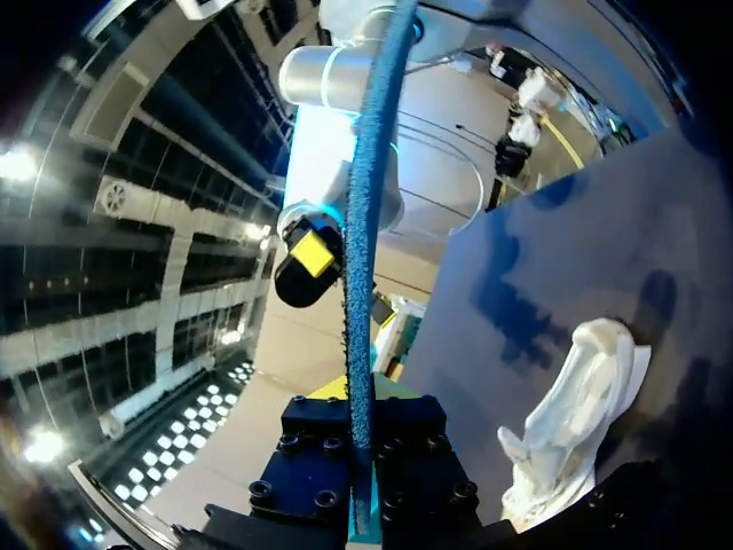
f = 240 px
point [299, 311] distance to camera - 2.37 m
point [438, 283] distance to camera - 0.96 m
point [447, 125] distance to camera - 1.94 m
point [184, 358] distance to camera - 4.82 m
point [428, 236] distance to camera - 2.10 m
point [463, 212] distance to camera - 2.10 m
